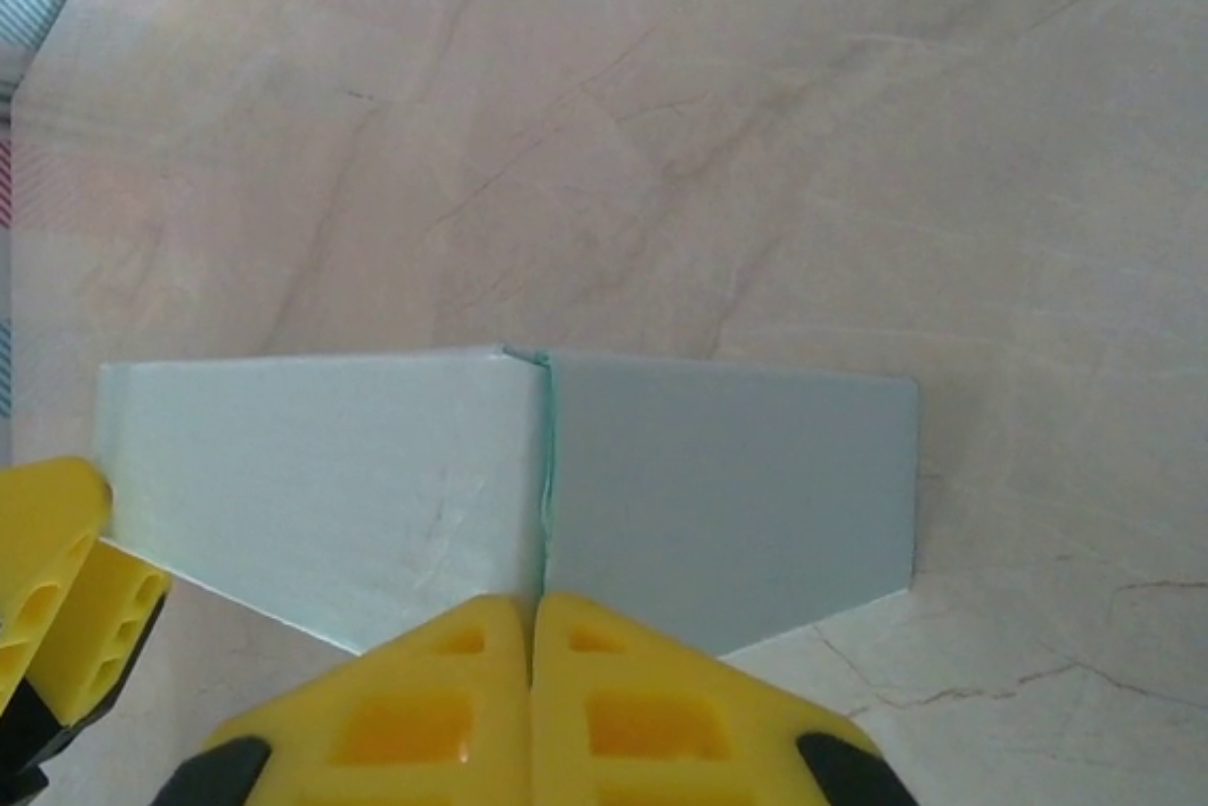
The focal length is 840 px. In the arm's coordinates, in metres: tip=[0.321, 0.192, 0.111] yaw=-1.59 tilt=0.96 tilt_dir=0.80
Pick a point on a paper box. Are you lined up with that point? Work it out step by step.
Paper box: at (723, 502)
Spot straight below the gripper: (723, 599)
Gap right in the image ≈ 0.004 m
Gap up in the image ≈ 0.014 m
Image right, in the arm's axes = (cos(yaw), sin(yaw)) = (cos(-1.59), sin(-1.59)) = (-0.019, -1.000)
Image up, in the arm's axes = (-sin(yaw), cos(yaw)) = (1.000, -0.019)
Move = gap right · image right + gap up · image up = 0.004 · (-0.019, -1.000) + 0.014 · (1.000, -0.019) = (0.014, -0.004) m
Goal = tip + move = (0.321, 0.192) + (0.014, -0.004) = (0.335, 0.188) m
Distance to move = √(0.014² + (-0.004)²) = 0.015 m
Lined up (within 0.02 m)? 0.015 < 0.02, so yes
